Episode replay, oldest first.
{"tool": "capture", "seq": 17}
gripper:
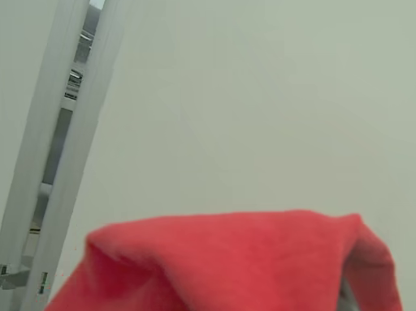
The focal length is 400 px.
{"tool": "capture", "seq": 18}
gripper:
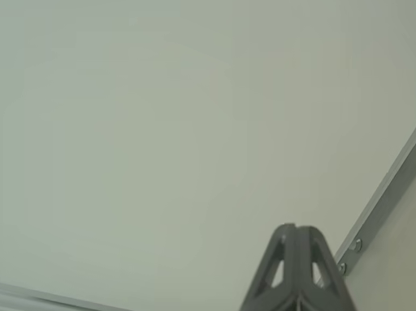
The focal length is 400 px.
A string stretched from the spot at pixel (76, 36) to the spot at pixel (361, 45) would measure 50.0 cm.
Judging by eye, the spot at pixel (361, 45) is 70.6 cm from the camera.
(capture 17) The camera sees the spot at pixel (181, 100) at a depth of 65.9 cm.
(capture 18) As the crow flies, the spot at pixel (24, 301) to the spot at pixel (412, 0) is 100.3 cm.
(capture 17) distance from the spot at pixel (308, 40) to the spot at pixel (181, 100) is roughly 25.1 cm
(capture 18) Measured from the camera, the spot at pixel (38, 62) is 79.4 cm away.
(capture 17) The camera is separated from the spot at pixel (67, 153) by 63.1 cm.
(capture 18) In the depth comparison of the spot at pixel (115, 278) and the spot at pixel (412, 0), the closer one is the spot at pixel (412, 0).
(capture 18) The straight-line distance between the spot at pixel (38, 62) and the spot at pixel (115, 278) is 53.8 cm.
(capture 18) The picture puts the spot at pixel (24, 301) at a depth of 94.4 cm.
